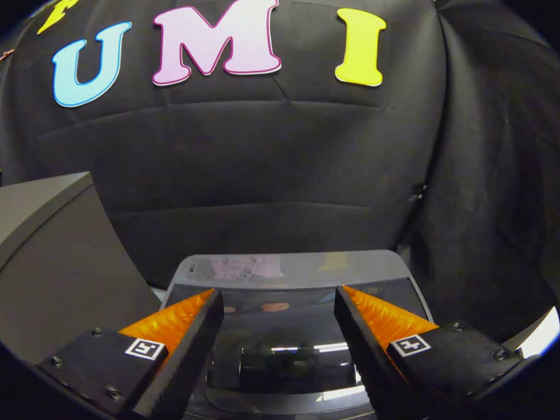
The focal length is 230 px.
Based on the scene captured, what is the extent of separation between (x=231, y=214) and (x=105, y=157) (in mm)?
474

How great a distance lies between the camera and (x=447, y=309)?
25.74 inches

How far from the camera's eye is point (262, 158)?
632mm

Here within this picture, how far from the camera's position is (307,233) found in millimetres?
804

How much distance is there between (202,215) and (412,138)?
740mm

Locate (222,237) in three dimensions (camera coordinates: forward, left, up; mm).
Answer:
(774, 197, -109)

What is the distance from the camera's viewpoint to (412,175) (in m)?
0.707

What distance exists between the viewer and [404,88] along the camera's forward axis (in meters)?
0.522

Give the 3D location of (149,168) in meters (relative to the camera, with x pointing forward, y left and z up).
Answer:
(0.603, 0.391, 0.140)

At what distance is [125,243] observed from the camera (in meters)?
0.747

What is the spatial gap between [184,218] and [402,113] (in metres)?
0.794

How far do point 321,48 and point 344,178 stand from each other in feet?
1.479

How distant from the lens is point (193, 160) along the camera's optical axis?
0.609 m

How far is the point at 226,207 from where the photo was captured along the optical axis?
711 millimetres

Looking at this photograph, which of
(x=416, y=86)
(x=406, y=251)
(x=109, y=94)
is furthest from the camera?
(x=406, y=251)

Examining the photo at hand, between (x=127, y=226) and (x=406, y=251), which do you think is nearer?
(x=127, y=226)

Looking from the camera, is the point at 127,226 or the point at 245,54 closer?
the point at 245,54
